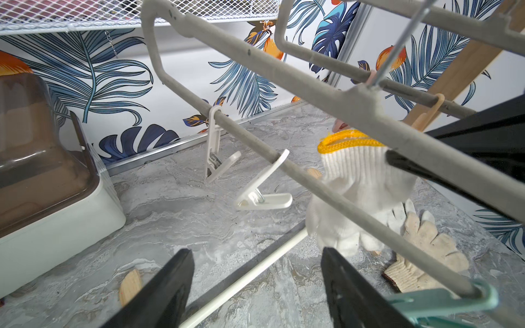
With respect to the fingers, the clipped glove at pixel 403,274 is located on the right.
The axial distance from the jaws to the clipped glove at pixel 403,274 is 0.161 m.
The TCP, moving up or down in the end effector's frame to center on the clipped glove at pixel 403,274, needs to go 0.272 m down.
